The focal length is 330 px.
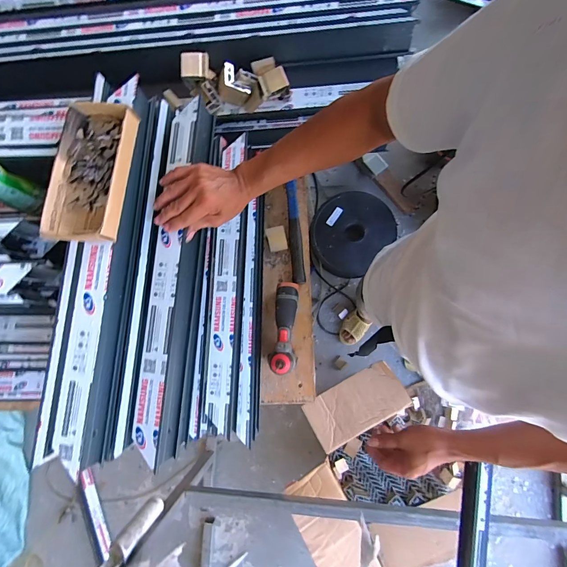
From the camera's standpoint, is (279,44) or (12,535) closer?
(279,44)

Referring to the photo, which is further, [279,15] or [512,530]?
[512,530]

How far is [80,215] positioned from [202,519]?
136.9 centimetres

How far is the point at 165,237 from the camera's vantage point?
1.690 feet

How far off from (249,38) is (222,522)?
5.274ft

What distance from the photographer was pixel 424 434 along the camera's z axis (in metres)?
0.501

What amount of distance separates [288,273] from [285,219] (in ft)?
0.436

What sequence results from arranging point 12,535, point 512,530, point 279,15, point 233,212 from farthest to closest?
point 12,535 > point 512,530 > point 279,15 > point 233,212

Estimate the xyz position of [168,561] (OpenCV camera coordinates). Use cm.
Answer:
(-24.9, 60.2, 71.6)

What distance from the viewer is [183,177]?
0.503m

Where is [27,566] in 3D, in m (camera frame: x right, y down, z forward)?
(-0.994, 1.098, 1.289)

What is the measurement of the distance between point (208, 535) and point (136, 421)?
1170 mm

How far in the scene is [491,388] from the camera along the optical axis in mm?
348

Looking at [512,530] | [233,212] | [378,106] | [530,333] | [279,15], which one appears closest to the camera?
[530,333]

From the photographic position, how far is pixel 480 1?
1.292 m

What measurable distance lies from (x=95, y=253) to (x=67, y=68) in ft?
1.481

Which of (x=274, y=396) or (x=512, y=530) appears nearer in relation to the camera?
(x=274, y=396)

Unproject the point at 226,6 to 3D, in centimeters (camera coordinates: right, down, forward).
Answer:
(-10.4, -50.9, 60.6)

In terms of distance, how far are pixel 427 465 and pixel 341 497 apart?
0.696 metres

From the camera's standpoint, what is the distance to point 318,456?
4.398 ft

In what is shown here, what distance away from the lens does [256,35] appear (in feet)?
1.978

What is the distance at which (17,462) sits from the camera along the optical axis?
4.496ft

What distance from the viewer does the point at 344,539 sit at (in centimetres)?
104.2
